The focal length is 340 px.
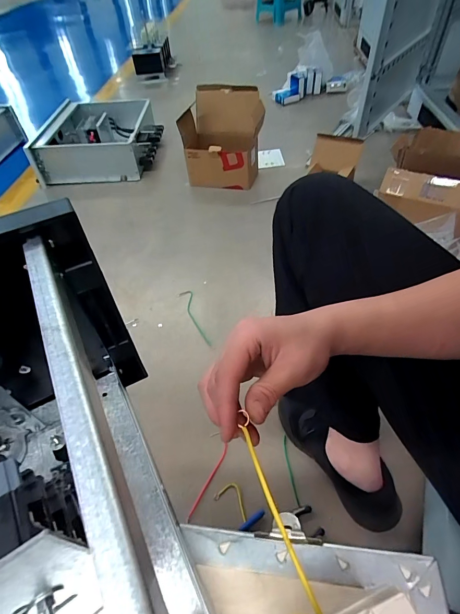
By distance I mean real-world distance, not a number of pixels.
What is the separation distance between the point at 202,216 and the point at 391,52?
0.88 m

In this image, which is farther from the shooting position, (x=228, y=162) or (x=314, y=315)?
(x=228, y=162)

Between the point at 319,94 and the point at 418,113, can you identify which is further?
the point at 319,94

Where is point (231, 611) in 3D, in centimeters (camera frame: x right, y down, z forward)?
(0.1, 19.5, 21.7)

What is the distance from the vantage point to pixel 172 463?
0.76 m

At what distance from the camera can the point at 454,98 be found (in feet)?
5.42

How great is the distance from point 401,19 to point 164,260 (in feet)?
3.76

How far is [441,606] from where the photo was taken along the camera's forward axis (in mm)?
210

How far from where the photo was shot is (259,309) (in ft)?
3.33

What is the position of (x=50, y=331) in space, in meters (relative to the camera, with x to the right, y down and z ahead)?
(-0.081, 0.011, 0.153)

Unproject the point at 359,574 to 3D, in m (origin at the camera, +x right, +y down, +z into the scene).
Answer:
(0.086, 0.177, 0.225)

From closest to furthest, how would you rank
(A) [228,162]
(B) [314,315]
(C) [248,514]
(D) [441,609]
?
(D) [441,609], (B) [314,315], (C) [248,514], (A) [228,162]

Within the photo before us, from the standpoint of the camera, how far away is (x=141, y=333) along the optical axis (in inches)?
38.02

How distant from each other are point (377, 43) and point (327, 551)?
4.523 feet

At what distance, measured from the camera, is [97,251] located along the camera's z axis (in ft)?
3.74

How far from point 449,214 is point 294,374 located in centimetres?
85.7

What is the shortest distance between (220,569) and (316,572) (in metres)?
0.06

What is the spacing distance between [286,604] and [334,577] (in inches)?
1.39

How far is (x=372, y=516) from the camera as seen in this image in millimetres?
599

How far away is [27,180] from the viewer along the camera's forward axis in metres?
1.55

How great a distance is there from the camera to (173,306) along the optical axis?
3.389 feet

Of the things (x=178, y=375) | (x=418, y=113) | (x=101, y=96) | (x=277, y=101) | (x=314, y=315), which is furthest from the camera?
(x=101, y=96)

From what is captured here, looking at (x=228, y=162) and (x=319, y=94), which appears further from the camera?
(x=319, y=94)
